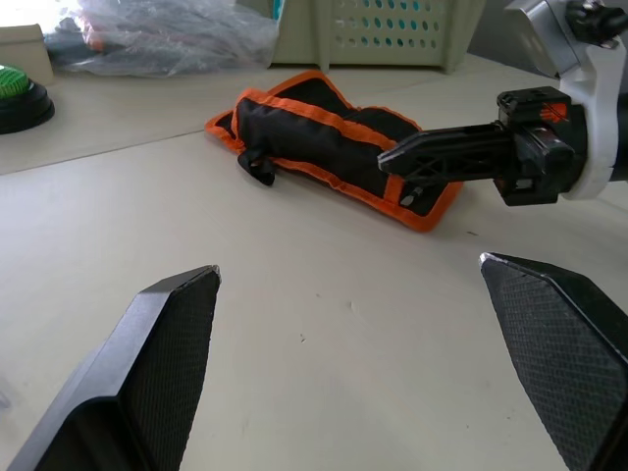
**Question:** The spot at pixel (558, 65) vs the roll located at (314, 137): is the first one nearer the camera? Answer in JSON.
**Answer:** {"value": true}

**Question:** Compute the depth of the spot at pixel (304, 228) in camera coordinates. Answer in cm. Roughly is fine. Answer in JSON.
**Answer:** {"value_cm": 25}

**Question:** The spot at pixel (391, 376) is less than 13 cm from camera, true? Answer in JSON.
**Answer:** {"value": false}

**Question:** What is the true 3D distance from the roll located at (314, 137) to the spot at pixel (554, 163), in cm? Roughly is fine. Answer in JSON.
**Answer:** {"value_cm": 15}

